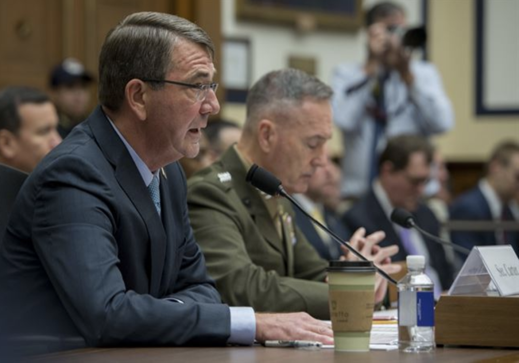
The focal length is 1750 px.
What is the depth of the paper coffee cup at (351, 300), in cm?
296.7
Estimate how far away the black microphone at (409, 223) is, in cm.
470.5
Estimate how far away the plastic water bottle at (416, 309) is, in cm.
311.5
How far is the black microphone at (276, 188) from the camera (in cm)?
373.0
